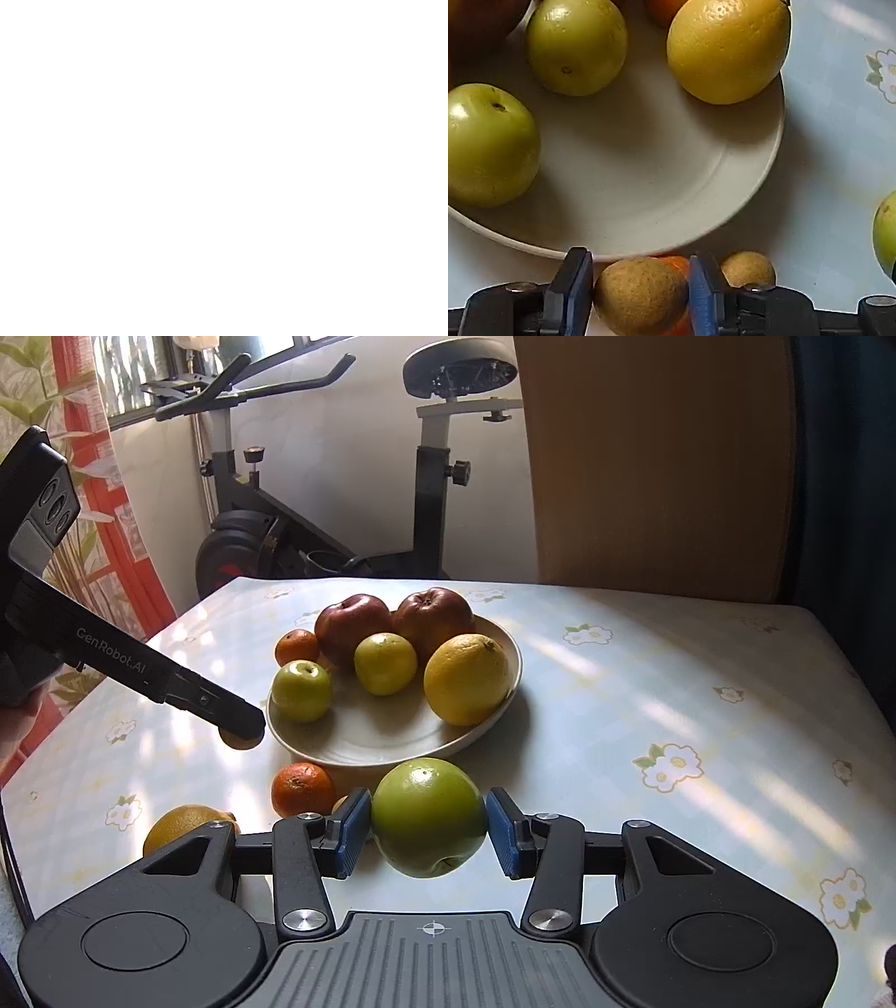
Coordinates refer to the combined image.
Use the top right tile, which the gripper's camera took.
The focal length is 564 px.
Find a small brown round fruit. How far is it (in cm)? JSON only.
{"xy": [641, 298], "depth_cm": 13.1}
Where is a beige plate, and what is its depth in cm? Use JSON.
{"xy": [648, 192], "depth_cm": 25.2}
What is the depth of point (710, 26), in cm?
24.7
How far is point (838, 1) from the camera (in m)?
0.370
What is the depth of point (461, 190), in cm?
19.9
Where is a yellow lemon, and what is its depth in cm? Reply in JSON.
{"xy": [729, 40], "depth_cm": 24.5}
